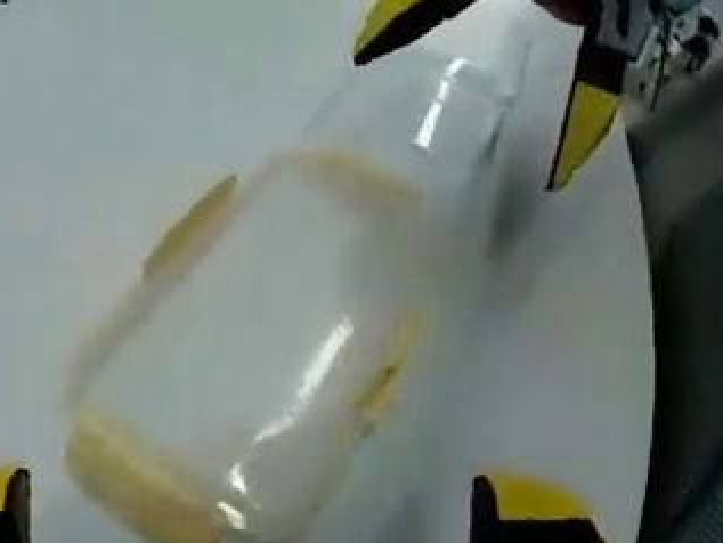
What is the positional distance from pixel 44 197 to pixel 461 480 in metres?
0.238

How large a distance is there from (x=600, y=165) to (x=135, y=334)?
1.196ft

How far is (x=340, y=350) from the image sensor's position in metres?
0.203

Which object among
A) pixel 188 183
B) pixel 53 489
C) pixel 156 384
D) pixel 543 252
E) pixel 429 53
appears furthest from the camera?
pixel 429 53

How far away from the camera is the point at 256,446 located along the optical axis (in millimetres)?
170

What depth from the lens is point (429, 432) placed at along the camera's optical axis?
19.3 centimetres

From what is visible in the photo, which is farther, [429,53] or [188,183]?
[429,53]

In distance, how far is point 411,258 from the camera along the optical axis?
9.56 inches

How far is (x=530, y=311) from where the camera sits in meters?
0.246

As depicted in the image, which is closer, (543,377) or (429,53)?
(543,377)

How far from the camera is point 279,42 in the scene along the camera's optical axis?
1.120 ft

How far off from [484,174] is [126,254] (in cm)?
22.0

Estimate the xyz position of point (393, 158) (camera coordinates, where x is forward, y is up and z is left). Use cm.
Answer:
(28.7, 6.7, -2.1)

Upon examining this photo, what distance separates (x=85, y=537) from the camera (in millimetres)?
130

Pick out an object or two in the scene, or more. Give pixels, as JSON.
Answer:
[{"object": "clear container", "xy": [263, 329]}]

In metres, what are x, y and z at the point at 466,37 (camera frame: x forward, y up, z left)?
(0.437, 0.228, -0.115)

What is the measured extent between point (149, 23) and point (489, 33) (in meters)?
0.345

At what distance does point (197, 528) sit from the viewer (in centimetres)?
14.6
